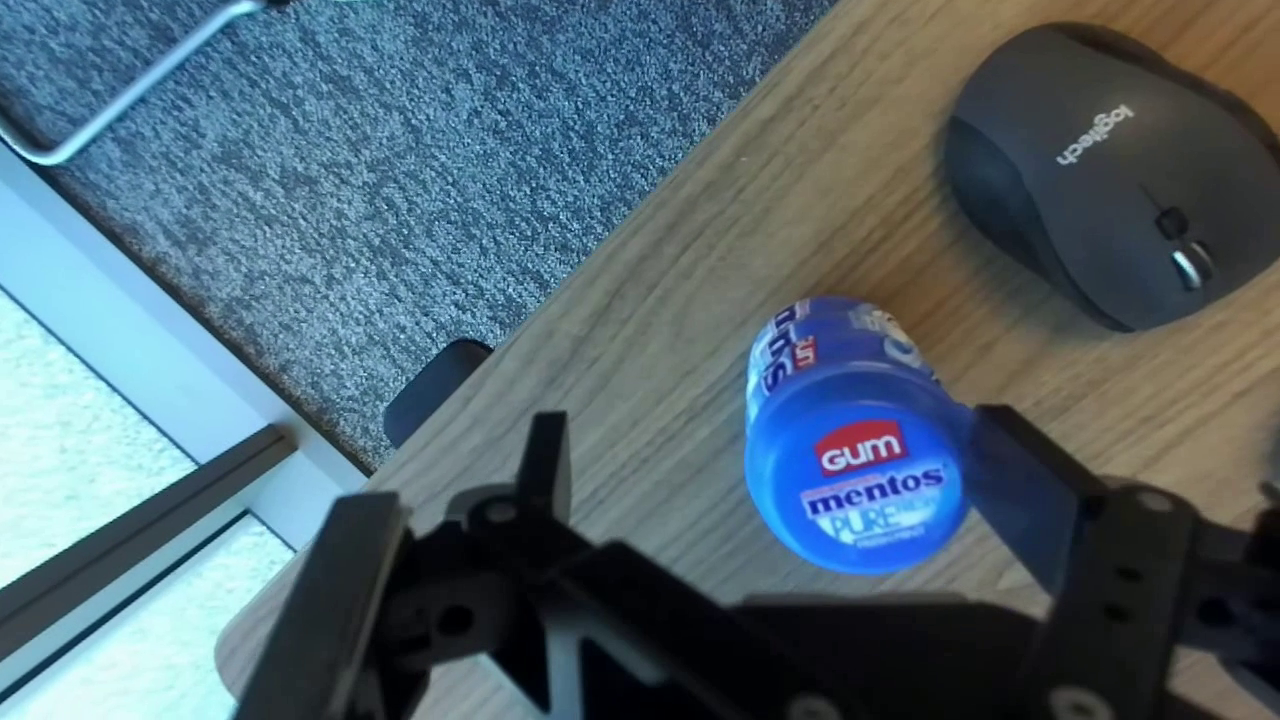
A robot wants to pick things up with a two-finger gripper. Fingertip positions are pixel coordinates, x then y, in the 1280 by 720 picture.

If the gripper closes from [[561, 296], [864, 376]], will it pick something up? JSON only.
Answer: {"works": false, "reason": "finger_hits_object"}

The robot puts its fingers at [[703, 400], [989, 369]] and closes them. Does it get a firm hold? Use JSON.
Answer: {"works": true}

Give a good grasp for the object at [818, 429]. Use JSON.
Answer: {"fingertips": [[711, 456], [991, 404]]}

